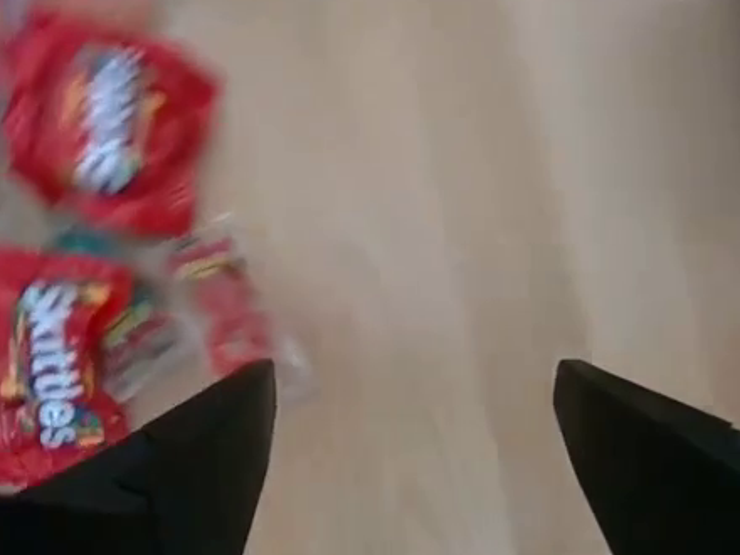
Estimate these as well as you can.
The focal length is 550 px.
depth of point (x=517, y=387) Maybe 0.211 m.
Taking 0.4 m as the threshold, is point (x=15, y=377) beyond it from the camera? Nope.
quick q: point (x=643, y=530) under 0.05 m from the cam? Nope.
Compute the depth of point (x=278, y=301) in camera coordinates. Depth: 0.207 m.
